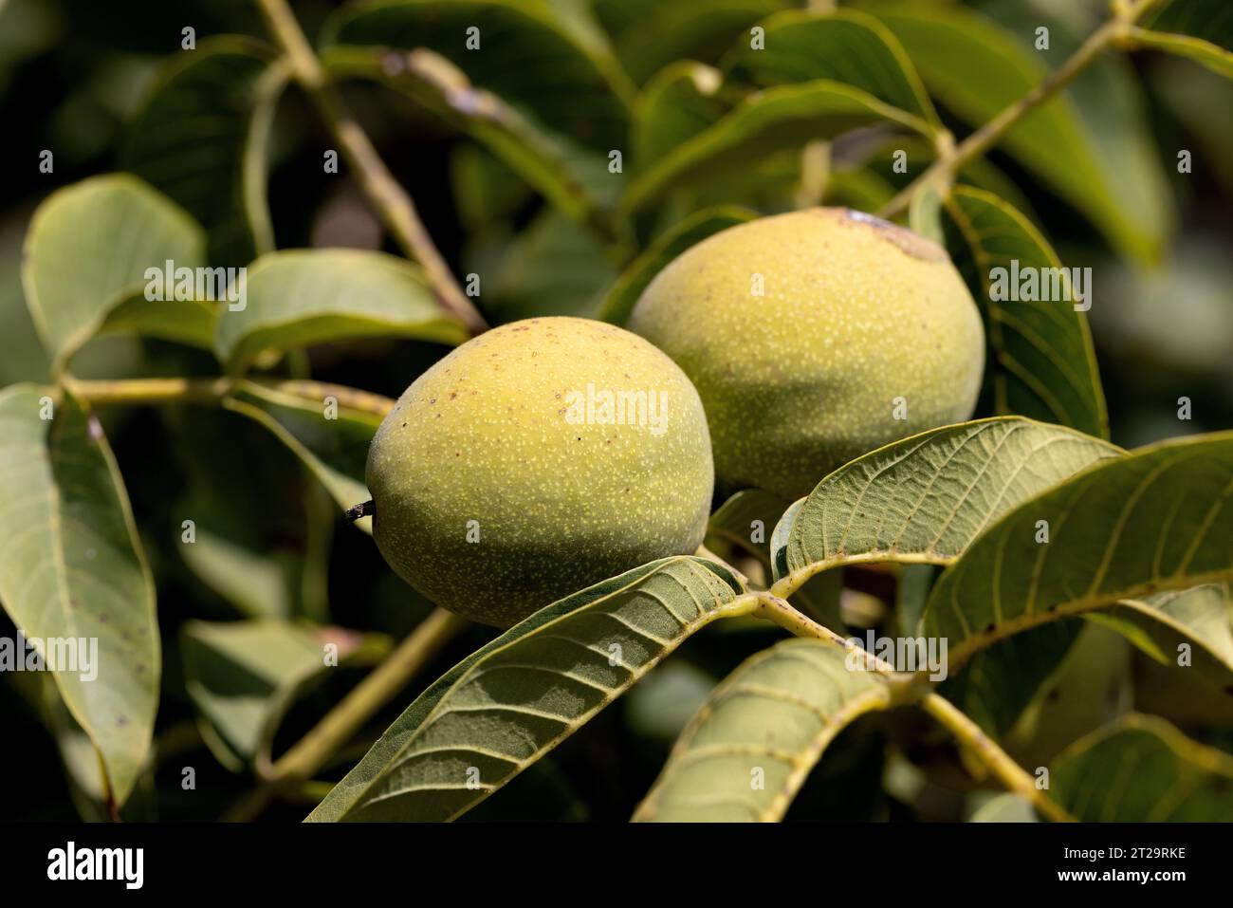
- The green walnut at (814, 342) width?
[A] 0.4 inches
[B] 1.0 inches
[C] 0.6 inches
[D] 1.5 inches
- D
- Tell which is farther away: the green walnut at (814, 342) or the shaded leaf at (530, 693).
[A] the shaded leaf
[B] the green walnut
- B
